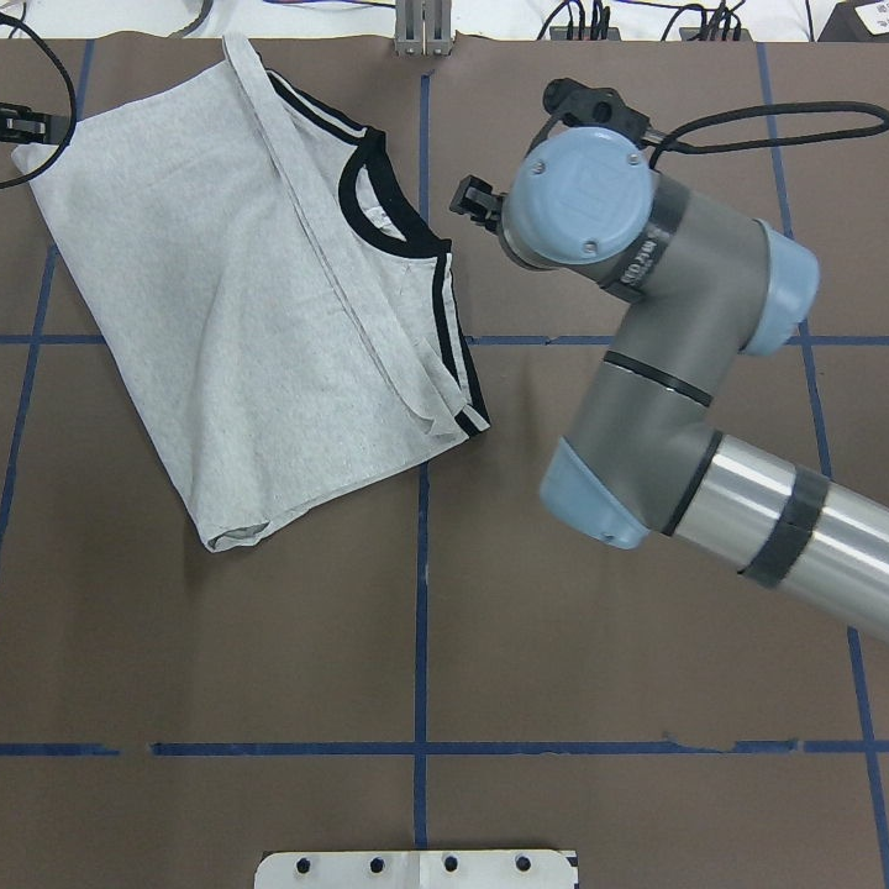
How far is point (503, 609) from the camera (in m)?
0.799
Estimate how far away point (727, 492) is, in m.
0.516
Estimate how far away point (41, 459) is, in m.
0.850
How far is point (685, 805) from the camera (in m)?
0.741
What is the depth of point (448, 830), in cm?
73.3
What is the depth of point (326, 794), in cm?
74.1
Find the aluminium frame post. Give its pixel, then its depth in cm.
(422, 27), 99.1 cm
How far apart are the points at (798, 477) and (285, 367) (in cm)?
53.3
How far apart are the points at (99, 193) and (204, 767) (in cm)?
60.7
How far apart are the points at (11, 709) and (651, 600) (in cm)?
58.3
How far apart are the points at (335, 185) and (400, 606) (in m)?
0.473
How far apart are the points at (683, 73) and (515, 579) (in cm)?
64.6
